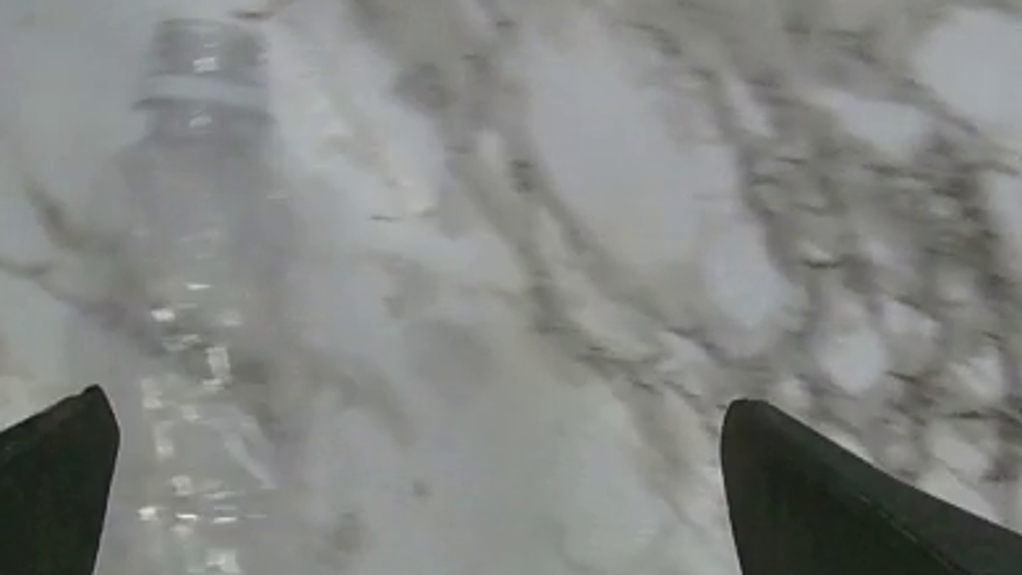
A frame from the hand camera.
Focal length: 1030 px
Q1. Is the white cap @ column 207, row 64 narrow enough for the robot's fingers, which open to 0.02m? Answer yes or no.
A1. No

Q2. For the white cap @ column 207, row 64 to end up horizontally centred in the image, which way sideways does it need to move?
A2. Right

